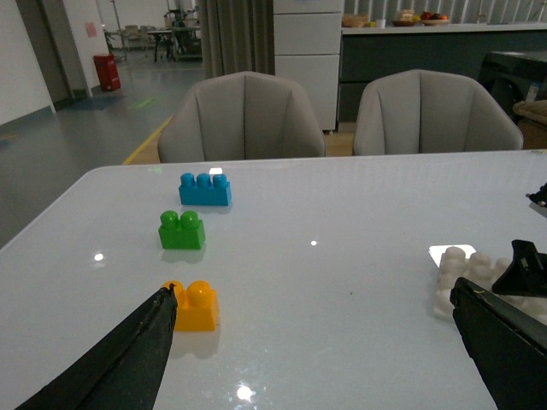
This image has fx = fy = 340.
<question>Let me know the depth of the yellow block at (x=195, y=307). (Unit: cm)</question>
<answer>About 38.3 centimetres.</answer>
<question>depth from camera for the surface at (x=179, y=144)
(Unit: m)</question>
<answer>About 0.977 metres.</answer>
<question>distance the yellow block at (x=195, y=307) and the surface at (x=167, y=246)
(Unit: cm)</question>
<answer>About 18.7 centimetres.</answer>
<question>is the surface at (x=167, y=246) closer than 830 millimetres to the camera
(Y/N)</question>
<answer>Y.</answer>
